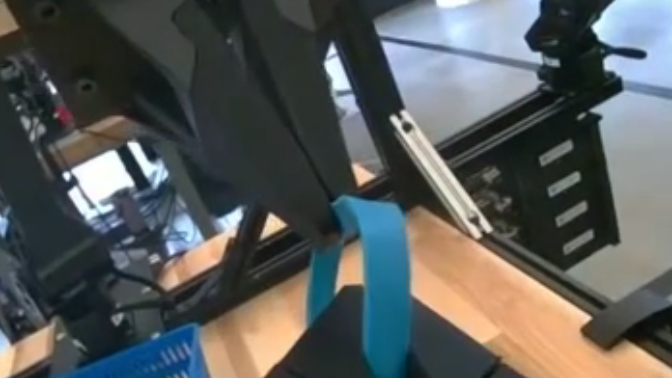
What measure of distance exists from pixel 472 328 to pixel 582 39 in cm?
39.3

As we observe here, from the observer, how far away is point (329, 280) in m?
0.122

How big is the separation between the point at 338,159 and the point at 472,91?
318.7cm

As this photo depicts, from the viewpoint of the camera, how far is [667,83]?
2.620 meters

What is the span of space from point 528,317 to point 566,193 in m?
0.311

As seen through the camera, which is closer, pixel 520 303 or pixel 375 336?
pixel 375 336

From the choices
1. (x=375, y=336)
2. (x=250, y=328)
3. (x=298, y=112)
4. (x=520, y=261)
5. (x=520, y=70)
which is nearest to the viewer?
(x=375, y=336)

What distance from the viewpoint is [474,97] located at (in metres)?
3.101

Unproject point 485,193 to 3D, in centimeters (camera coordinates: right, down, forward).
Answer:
(16.9, 0.6, 71.5)

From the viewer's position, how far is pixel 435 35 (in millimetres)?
4335

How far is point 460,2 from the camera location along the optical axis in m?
4.674

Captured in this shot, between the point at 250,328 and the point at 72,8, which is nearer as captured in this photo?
the point at 72,8

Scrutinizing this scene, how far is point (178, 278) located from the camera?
73.7cm

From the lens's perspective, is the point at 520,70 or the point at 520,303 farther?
the point at 520,70

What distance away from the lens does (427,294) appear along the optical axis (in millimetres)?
550

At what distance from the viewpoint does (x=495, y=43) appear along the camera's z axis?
3723 millimetres

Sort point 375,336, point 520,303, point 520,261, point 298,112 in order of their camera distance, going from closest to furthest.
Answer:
1. point 375,336
2. point 298,112
3. point 520,303
4. point 520,261

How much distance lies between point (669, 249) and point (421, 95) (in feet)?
6.056

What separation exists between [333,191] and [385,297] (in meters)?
0.033

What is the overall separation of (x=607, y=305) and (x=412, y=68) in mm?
3530

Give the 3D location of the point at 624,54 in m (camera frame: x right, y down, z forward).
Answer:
(0.339, -0.157, 0.745)

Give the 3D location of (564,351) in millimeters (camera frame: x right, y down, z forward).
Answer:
(159, 113, 436)

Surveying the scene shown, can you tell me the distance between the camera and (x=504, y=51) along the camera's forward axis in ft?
11.536
